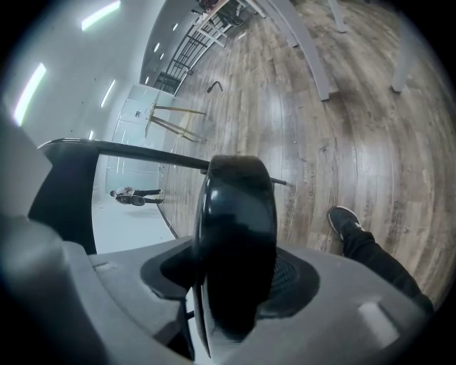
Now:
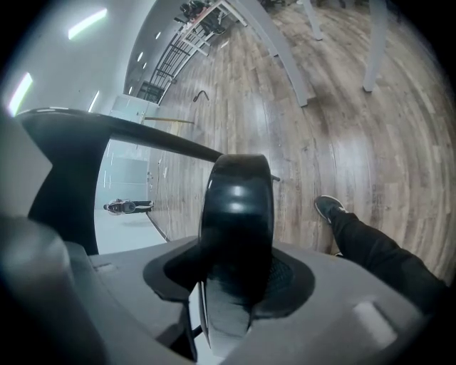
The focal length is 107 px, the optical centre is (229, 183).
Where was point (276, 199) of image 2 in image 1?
[284, 203]
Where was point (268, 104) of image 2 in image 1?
[284, 96]
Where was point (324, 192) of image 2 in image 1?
[341, 203]
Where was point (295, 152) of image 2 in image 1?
[312, 152]
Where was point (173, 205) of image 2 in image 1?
[180, 196]
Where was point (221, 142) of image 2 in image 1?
[232, 136]
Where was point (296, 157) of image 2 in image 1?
[312, 157]
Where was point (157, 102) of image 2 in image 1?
[173, 92]
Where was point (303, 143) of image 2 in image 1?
[322, 142]
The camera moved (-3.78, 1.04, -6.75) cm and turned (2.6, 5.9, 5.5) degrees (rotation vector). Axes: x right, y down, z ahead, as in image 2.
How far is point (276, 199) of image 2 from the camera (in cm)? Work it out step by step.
Same point in image 1: (284, 203)
Lens distortion: small
With the camera's turn undone = (284, 203) rotated by (-2.6, -5.9, -5.5) degrees = (273, 202)
Shift in x = 273 − 276 = -3 px, too small to triangulate
Estimated depth ≈ 67.5 cm
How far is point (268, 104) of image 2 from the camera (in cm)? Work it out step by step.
Same point in image 1: (284, 96)
Lens distortion: too large to triangulate
Estimated depth ≈ 70.8 cm
